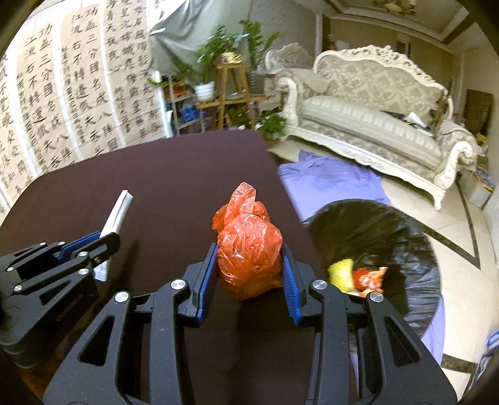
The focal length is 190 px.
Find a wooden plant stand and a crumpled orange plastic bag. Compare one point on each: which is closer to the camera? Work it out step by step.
Wooden plant stand: pixel (223, 96), depth ~ 121.6 cm
Crumpled orange plastic bag: pixel (247, 245), depth ~ 10.3 cm
Comparison: 10.3 < 121.6
Closer: crumpled orange plastic bag
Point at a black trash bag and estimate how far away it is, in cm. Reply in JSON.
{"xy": [374, 236], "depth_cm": 33.2}
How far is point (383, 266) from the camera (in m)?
0.309
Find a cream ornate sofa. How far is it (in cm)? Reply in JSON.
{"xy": [374, 115], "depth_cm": 114.1}
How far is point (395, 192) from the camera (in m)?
1.182
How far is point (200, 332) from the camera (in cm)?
11.6
